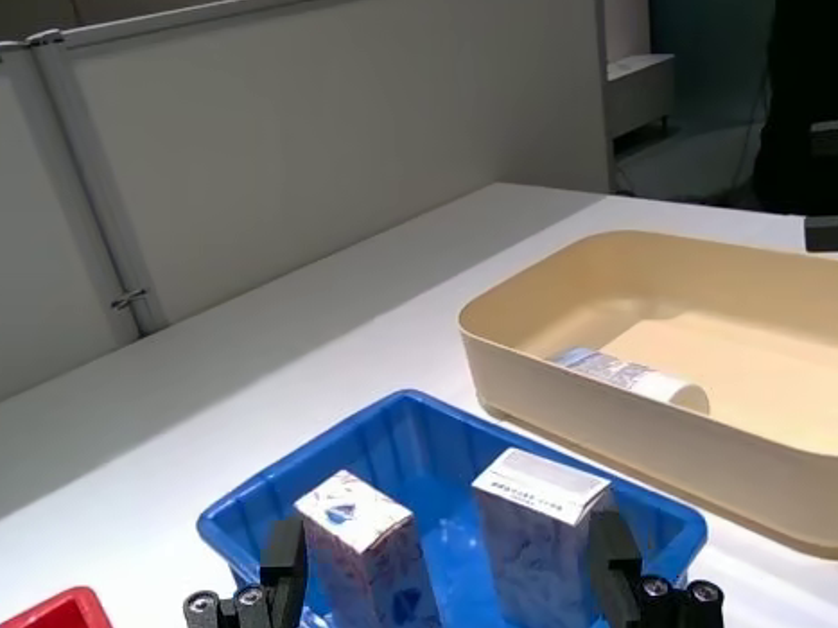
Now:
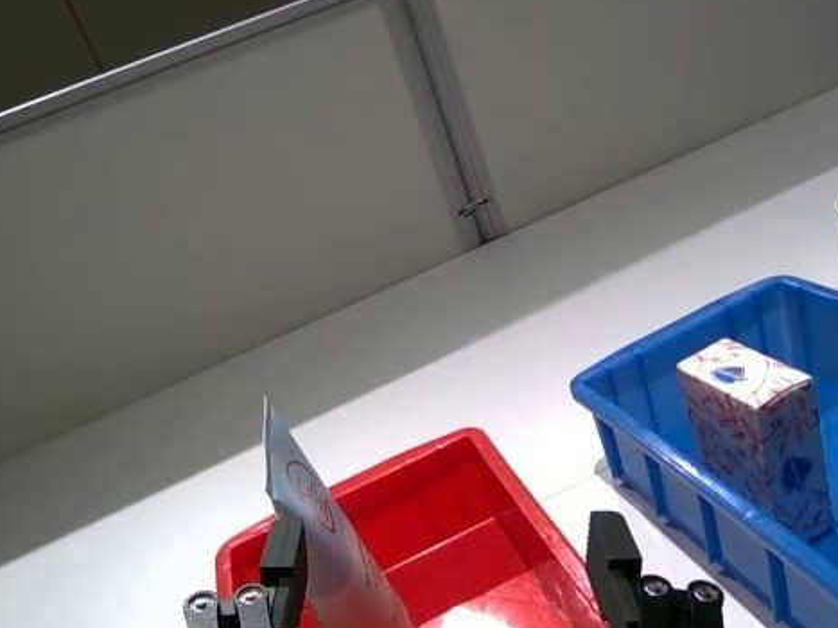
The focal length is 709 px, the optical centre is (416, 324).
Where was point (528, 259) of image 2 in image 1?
[187, 356]
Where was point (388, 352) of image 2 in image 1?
[15, 473]
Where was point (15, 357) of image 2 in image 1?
out of view
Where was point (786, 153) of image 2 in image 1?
[433, 252]
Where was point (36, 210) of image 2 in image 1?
out of view
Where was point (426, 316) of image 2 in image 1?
[66, 426]
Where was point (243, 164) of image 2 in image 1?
out of view
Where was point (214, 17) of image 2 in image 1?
out of view
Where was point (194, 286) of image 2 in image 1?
out of view
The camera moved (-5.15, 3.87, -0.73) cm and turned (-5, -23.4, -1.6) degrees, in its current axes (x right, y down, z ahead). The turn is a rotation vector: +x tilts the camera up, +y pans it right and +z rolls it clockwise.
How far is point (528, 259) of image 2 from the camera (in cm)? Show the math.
Same point in image 1: (187, 356)
Lens distortion: small
Corrected for the turn = (187, 356) rotated by (5, 23.4, 1.6) degrees = (484, 291)
Shift in x = 484 - 528 = -44 px
Pixels from centre = 484 - 416 = 68 px
Depth = (focal length · move right - pixels from centre · move ahead) / shift = (709 · (-5.15) - 68 · (-0.73)) / (-44) = (-3651.35 - (-49.64)) / (-44) = -3601.71 / (-44) = 81.9 cm
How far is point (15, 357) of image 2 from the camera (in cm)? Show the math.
Same point in image 1: out of view, so can't triangulate
Estimated depth ≈ 80.8 cm
